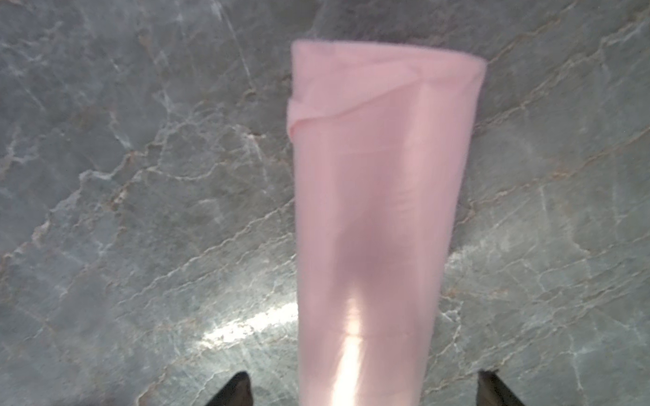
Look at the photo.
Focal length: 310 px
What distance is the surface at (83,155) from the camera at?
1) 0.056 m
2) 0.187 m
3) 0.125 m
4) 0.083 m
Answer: 3) 0.125 m
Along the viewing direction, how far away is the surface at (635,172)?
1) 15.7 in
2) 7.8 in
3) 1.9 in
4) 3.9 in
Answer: 4) 3.9 in
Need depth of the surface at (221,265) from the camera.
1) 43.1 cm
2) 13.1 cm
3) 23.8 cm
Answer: 2) 13.1 cm
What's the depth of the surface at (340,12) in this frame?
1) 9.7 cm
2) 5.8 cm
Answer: 1) 9.7 cm
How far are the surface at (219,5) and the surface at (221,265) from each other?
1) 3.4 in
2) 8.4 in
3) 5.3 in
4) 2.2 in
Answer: 1) 3.4 in
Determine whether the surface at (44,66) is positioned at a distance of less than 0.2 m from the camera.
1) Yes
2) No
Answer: 1) Yes
